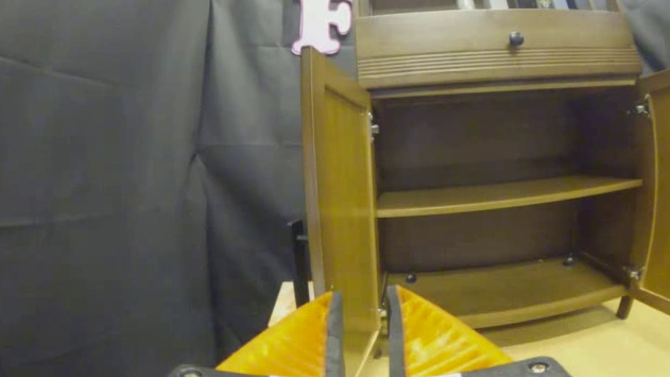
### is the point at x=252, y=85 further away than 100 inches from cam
Nope

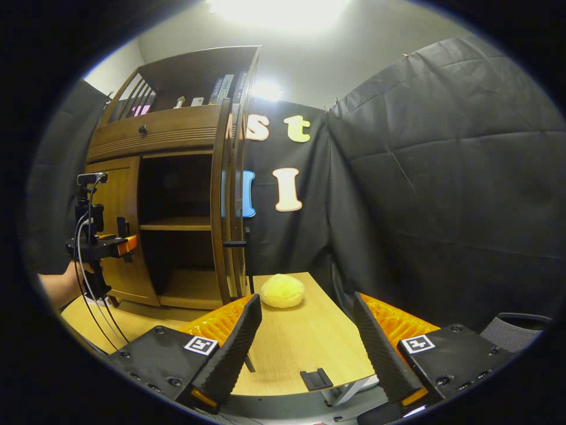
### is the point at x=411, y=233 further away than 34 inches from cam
Nope

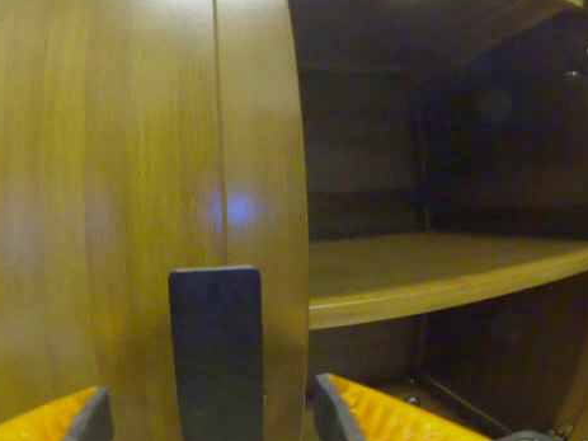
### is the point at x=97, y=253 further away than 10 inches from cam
Nope

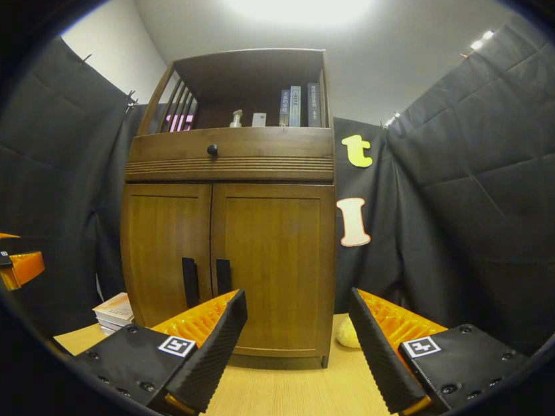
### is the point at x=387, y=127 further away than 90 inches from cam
Nope

